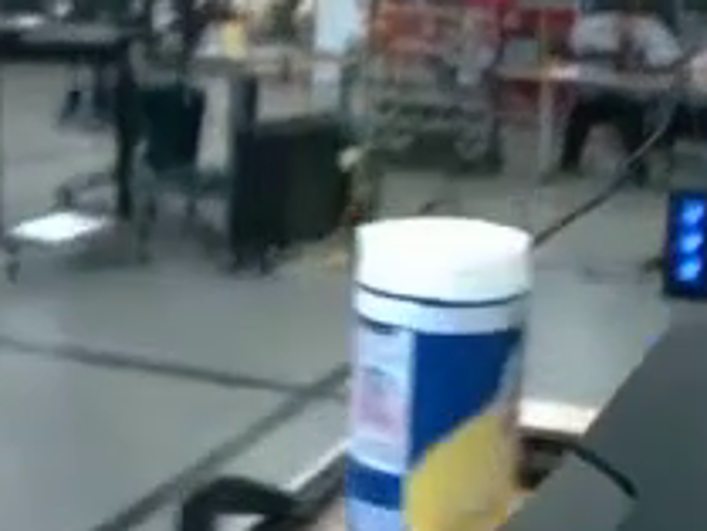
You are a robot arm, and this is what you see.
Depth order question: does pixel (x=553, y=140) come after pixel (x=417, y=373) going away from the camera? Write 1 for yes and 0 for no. 1
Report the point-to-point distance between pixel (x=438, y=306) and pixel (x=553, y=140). 13.5 feet
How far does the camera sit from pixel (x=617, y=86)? 14.5 feet
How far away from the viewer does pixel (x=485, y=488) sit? 2.0 feet
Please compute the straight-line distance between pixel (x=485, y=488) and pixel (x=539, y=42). 13.6 feet
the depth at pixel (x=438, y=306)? 1.9 feet
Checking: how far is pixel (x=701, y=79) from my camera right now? 14.0 feet
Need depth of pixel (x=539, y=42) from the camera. 14.9 feet
